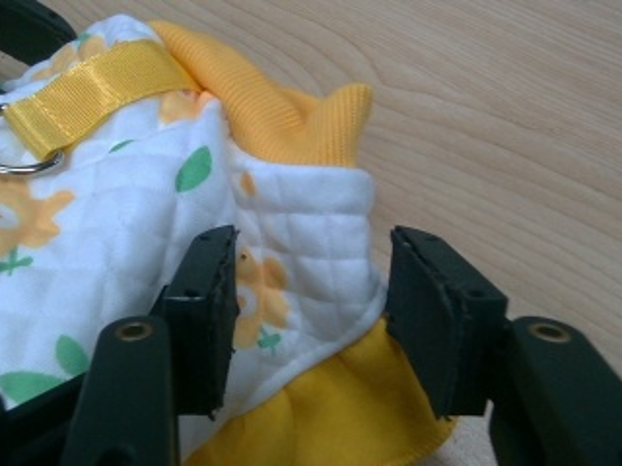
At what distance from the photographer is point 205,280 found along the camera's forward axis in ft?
0.222

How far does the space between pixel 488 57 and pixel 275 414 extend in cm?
17.1

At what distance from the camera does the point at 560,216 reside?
146mm

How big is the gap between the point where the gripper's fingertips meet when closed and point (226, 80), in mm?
56

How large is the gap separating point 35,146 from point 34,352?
5.2 cm

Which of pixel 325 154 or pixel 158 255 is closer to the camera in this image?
pixel 158 255

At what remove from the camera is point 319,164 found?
10.5 centimetres

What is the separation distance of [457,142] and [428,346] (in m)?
0.105

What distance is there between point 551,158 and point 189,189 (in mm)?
130

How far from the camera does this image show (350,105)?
0.108 meters

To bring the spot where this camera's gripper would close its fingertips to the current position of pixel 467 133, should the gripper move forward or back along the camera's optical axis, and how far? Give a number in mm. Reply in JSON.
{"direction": "forward", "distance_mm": 52}

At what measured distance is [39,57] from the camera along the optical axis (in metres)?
0.156

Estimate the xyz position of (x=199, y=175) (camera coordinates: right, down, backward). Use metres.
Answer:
(-0.027, -0.014, -0.101)

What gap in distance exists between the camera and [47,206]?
0.096 metres

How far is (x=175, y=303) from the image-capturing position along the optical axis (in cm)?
6.3

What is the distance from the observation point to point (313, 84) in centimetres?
18.2

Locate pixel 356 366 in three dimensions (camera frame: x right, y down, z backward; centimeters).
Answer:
(1.1, 3.2, -10.1)

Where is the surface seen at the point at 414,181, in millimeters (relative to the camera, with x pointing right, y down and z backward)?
(37, -19, -155)

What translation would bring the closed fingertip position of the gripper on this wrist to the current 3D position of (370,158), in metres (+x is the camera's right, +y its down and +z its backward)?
(0.022, -0.035, -0.048)

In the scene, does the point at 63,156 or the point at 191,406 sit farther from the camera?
the point at 63,156

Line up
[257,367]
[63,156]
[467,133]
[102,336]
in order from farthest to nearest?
[467,133] > [63,156] > [257,367] > [102,336]

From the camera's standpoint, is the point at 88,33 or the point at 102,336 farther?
the point at 88,33

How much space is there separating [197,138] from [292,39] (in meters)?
0.115

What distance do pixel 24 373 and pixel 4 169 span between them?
0.173ft

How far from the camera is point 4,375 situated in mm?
69

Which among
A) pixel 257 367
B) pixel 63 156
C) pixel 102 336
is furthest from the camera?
pixel 63 156

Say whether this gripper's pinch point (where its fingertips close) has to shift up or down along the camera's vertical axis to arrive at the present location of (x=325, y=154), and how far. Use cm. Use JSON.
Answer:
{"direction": "up", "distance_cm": 2.6}
